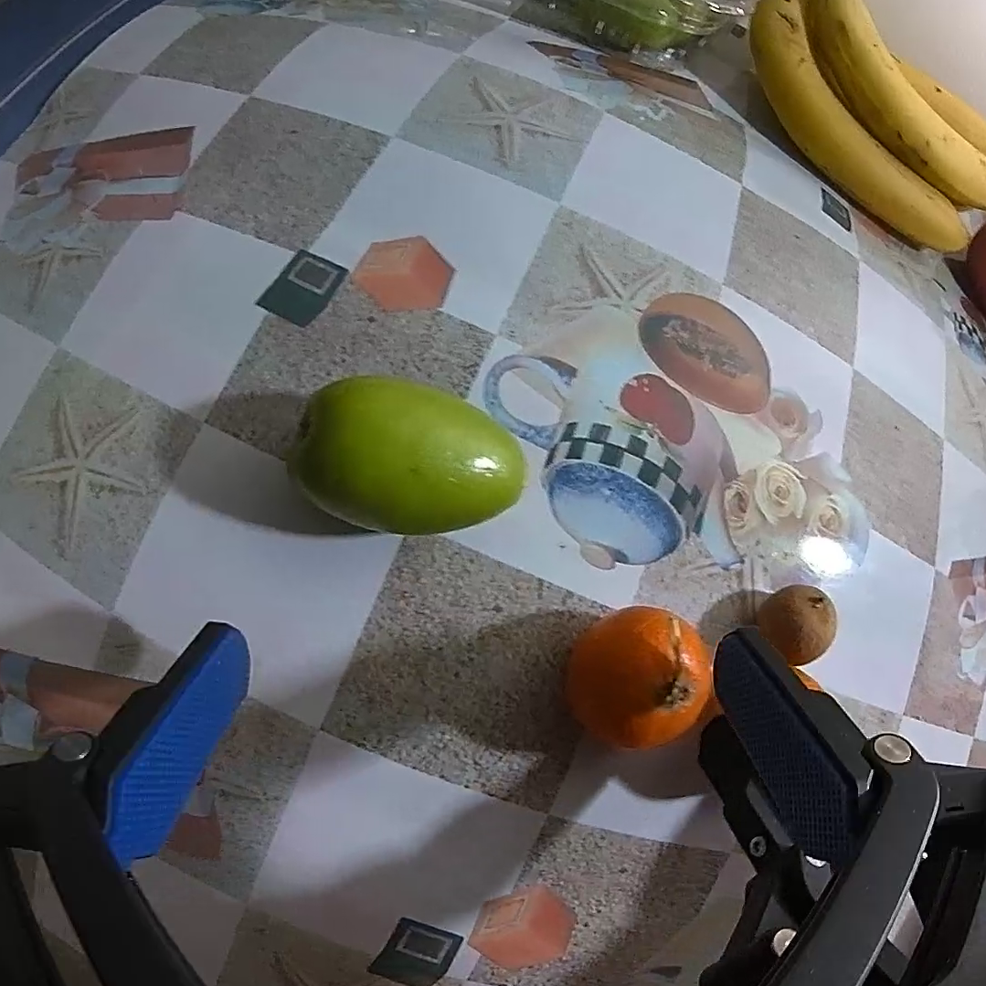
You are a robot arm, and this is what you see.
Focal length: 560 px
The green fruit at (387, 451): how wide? 1.4 inches
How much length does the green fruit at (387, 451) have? 2.1 inches
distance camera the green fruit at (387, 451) 4.7 inches
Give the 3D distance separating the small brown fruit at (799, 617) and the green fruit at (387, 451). 4.8 inches
